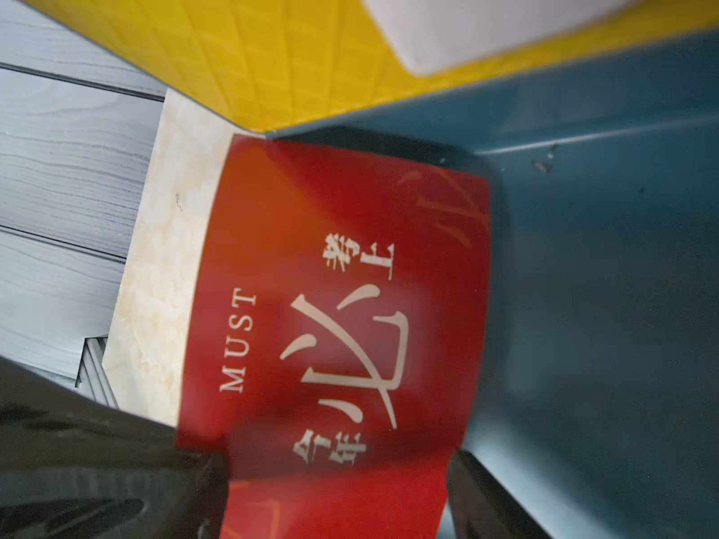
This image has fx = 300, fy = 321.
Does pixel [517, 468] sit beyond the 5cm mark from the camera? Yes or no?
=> yes
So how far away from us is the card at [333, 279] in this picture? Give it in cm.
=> about 8.3cm
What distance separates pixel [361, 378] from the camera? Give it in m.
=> about 0.085m
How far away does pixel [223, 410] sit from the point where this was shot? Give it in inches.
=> about 3.0in
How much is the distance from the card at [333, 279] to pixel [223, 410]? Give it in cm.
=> about 4.4cm
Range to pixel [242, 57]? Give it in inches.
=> about 2.5in
